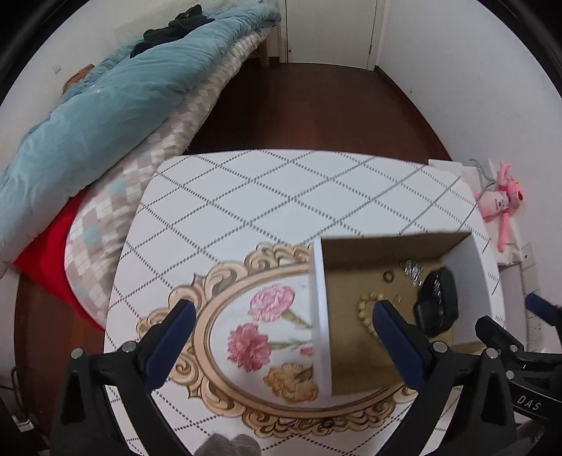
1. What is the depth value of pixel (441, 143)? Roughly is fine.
86 centimeters
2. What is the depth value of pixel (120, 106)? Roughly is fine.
22 centimeters
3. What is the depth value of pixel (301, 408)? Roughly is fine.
15 centimeters
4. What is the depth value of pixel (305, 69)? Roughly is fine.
141 centimeters
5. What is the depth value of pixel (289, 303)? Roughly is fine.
20 centimeters
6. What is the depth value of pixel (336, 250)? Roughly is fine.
17 centimeters
